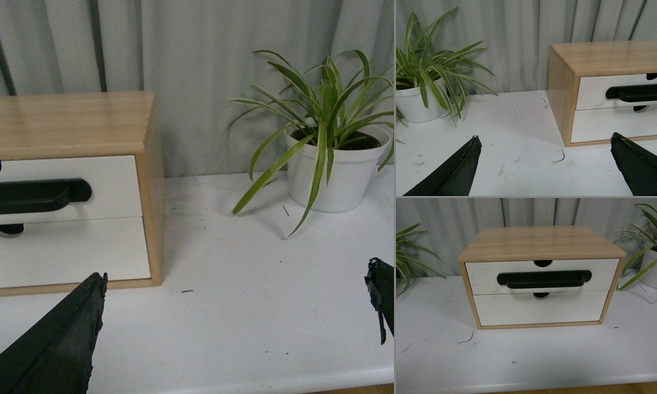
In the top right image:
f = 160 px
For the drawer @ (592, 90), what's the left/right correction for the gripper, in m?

0.127 to the right

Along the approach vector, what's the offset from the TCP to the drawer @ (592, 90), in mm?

222

